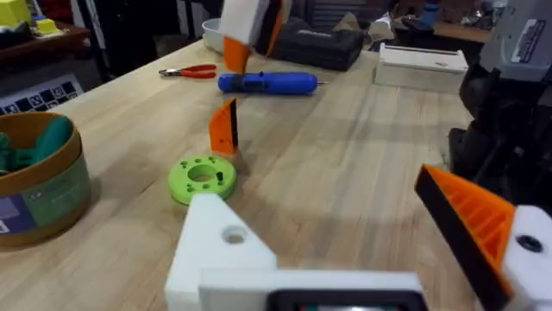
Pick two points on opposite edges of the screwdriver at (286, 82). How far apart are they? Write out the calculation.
Actual span ≈ 24.6 cm
Edges: (218, 82), (325, 82)
Span in the image = 325 − 218 = 107 px
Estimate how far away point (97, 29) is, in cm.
211.9
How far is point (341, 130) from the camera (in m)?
0.554
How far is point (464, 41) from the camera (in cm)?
144.7
